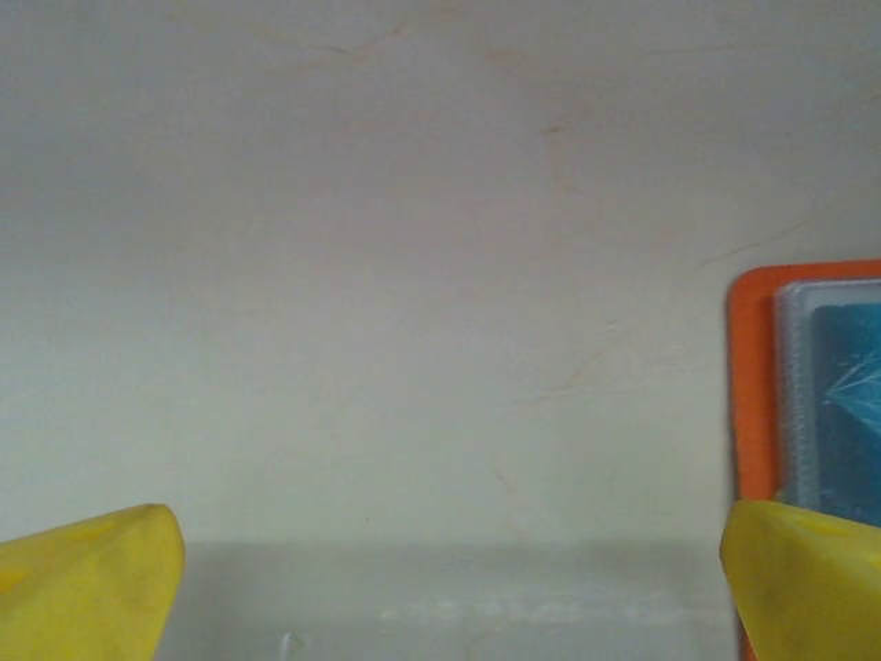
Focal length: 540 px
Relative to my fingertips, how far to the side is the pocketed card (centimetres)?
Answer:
8.3 right
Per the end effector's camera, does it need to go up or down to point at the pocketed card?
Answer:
up
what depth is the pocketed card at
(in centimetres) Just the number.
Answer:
11.7
